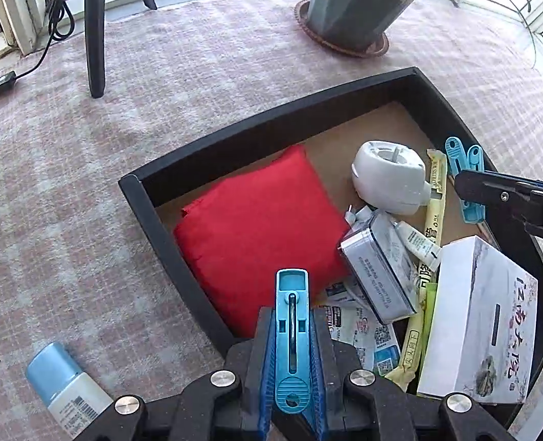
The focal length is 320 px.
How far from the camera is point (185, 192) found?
0.243 metres

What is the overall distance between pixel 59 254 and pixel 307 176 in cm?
21.0

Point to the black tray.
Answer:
(155, 215)

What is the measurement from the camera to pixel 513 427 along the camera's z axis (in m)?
0.271

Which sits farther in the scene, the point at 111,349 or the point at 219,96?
the point at 219,96

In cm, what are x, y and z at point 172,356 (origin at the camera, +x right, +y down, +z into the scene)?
(-7.4, 9.8, 20.7)

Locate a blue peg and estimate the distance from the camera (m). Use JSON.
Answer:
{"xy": [292, 338], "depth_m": 0.102}

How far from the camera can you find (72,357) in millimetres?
188

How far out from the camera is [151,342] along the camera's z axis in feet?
0.685

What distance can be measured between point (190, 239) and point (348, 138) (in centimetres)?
19.7

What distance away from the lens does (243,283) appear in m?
0.198

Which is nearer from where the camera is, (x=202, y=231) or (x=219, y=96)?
(x=202, y=231)

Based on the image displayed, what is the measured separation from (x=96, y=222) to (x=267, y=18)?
1.066 ft

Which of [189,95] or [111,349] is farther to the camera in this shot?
[189,95]

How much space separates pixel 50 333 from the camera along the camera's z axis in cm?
18.8

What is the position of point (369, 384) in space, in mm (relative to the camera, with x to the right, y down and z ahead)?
(23, 40, 67)

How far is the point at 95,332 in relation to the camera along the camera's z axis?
20.1cm

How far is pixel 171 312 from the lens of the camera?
0.217m

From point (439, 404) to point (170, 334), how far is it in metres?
0.196
